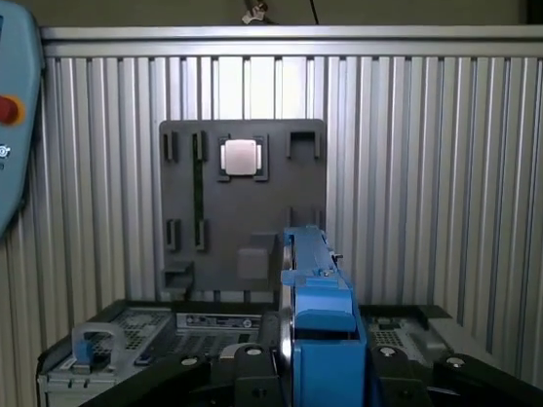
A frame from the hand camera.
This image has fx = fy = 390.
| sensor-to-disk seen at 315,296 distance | 0.121 m |
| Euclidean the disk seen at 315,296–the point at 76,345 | 0.312 m |
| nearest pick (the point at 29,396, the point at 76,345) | the point at 76,345 |
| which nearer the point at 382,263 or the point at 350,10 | the point at 382,263 |
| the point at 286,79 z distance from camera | 0.477 m |
